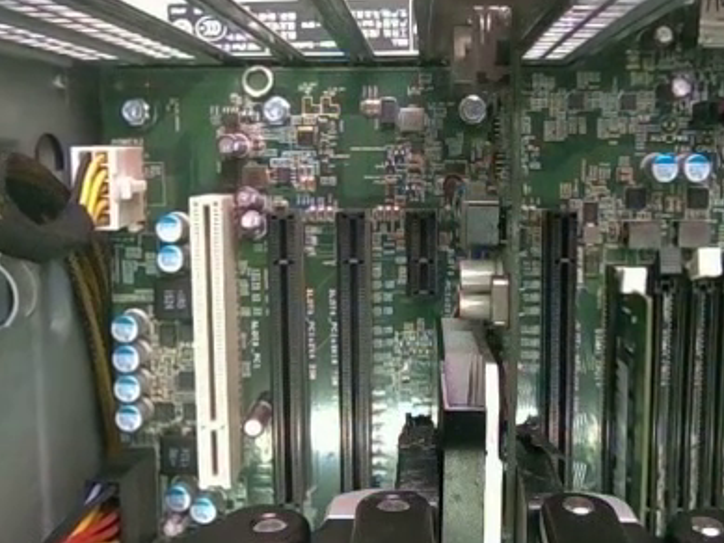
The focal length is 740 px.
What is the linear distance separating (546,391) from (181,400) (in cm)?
11.2

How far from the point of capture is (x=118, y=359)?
0.746 feet

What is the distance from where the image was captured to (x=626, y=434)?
0.730 feet

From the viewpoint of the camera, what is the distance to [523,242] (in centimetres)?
21.7

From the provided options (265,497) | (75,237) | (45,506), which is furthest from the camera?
(265,497)

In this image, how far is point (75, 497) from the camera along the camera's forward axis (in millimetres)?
230

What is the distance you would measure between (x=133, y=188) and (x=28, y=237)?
46 mm

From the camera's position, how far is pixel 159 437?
23.5 centimetres

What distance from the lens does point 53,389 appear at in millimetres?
216

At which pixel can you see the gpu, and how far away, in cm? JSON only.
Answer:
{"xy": [469, 445], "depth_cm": 13.4}

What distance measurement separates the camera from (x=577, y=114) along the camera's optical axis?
0.693ft

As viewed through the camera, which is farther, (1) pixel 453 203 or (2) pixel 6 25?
(1) pixel 453 203

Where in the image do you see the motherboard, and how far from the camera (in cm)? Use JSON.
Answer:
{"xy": [401, 138], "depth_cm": 21.7}

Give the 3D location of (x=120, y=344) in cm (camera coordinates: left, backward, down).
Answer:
(7.2, -22.9, 2.2)

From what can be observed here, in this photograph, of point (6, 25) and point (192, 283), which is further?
point (192, 283)

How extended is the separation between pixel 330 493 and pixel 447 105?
0.125 meters

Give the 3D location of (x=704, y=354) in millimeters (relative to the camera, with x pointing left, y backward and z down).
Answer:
(-105, -217, 26)

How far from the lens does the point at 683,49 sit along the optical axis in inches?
8.00
